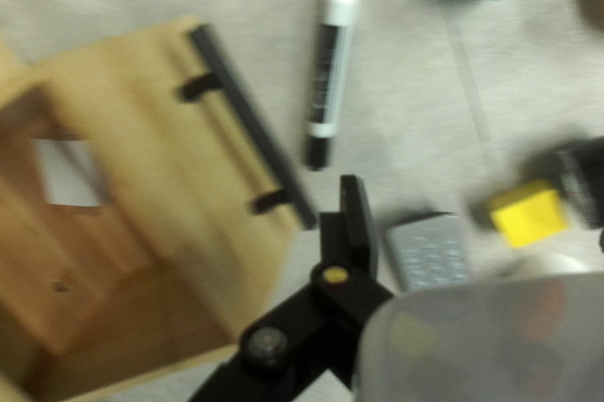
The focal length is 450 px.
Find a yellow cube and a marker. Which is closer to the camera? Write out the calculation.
Yellow cube: pixel (527, 214), depth ≈ 29.5 cm
Marker: pixel (342, 1), depth ≈ 26.4 cm
Compare the depths: 26.4 < 29.5
Closer: marker
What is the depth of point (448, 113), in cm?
30.4
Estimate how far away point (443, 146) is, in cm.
31.5
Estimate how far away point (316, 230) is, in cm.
36.3
